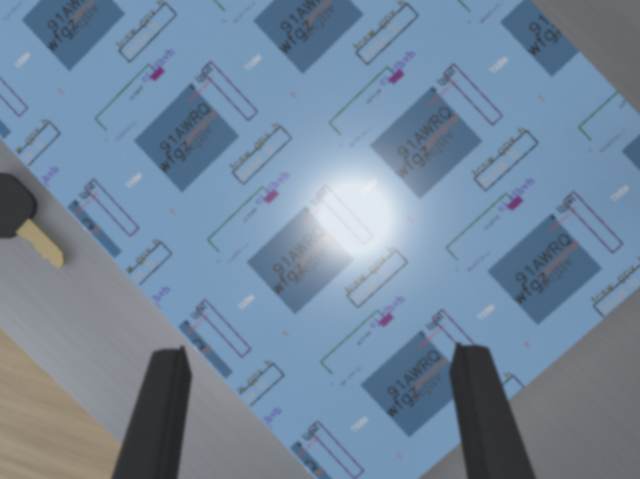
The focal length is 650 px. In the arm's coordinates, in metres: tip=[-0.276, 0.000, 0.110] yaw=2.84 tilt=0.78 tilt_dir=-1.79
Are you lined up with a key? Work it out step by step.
Key: pixel (13, 215)
Where the gripper would land if lowered vertically: (335, 319)
Error right in the picture ≈ -0.110 m
Error up in the picture ≈ 0.034 m
Picture right, in the arm's axes = (cos(yaw), sin(yaw)) = (cos(2.84), sin(2.84)) = (-0.955, 0.297)
Picture up, in the arm's axes = (-sin(yaw), cos(yaw)) = (-0.297, -0.955)
Move = error right × picture right + error up × picture up = -0.110 × (-0.955, 0.297) + 0.034 × (-0.297, -0.955) = (0.095, -0.065) m
New position = tip + move = (-0.276, 0.000) + (0.095, -0.065) = (-0.181, -0.065) m
Length of the move = √(0.095² + (-0.065)²) = 0.115 m
Lined up (within 0.02 m)? 0.115 ≥ 0.02, so no
